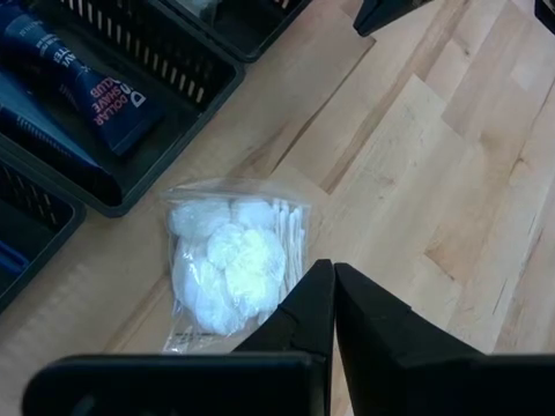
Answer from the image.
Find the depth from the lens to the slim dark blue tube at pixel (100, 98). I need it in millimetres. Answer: 218 millimetres.
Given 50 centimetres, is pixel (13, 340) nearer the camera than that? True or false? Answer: True.
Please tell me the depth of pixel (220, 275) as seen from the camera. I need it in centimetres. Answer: 21 centimetres.
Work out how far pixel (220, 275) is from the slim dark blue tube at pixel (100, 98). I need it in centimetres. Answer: 12 centimetres.
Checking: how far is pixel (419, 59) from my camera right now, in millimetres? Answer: 343 millimetres.
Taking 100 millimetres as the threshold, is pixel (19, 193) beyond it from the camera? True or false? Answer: True.
